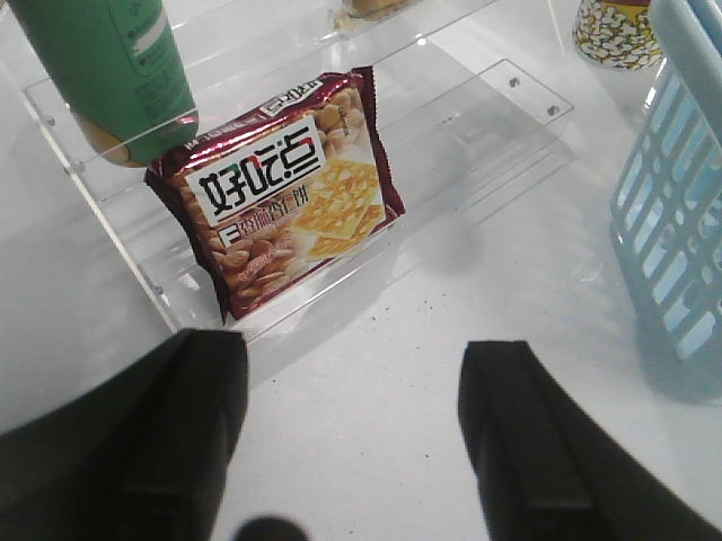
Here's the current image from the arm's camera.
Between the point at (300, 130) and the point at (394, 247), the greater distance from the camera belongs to the point at (394, 247).
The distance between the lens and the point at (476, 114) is forty-nine centimetres.
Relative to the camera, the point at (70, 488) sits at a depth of seven centimetres.
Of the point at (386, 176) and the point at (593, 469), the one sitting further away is the point at (386, 176).
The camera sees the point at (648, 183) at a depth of thirty-five centimetres.
